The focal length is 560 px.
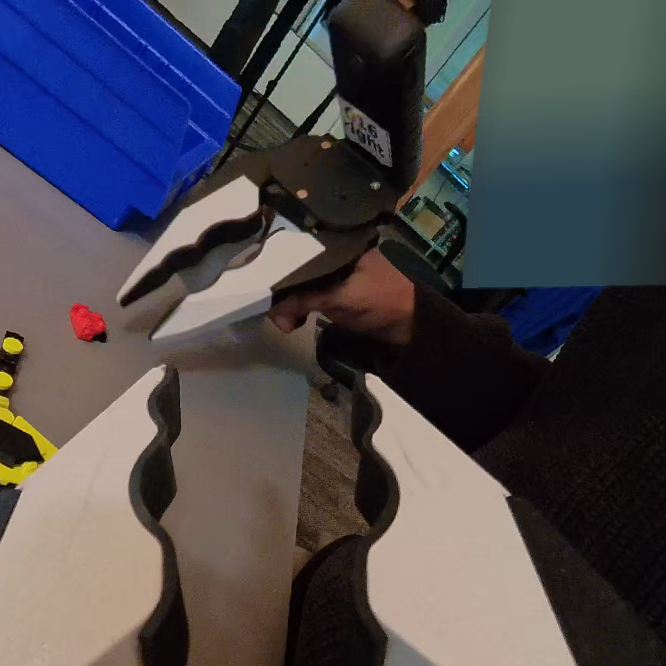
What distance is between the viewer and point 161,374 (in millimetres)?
124

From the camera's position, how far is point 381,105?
0.293 m

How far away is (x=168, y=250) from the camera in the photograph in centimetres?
29.1

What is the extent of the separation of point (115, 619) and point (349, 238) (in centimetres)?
26.9

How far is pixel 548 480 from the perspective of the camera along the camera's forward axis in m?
0.255

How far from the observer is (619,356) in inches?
11.13

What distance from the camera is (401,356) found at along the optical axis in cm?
41.9

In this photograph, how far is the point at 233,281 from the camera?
0.947ft

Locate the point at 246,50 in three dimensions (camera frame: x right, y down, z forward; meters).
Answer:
(-0.238, -0.696, 1.548)

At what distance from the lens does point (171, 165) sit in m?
0.370

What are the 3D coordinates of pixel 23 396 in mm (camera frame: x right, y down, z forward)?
(-132, 28, 223)

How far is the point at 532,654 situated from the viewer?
65 millimetres

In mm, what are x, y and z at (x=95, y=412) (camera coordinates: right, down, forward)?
(-111, 38, 245)
